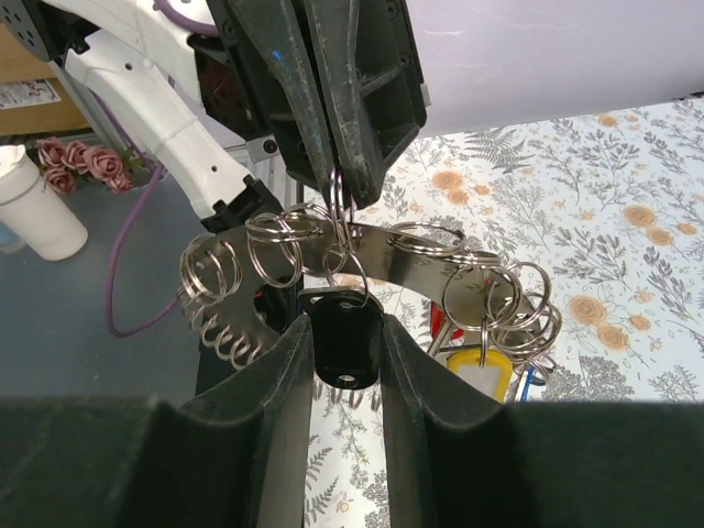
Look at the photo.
In this picture, how far from the camera is the spot at pixel (x=595, y=182)? 0.628 m
Judging from the image, how far is the spot at pixel (x=185, y=44) from the spot at pixel (x=185, y=62)? 0.013 m
depth from camera for the spot at pixel (x=185, y=44) 0.286 m
Depth to the spot at pixel (x=185, y=62), please. 0.297 m
Estimate depth: the spot at pixel (x=375, y=437). 0.440 m
depth check: the spot at pixel (x=228, y=109) vs the spot at pixel (x=17, y=392), which is farther The spot at pixel (x=17, y=392)
Tell me the distance between the camera and the spot at pixel (x=81, y=32). 0.380 m
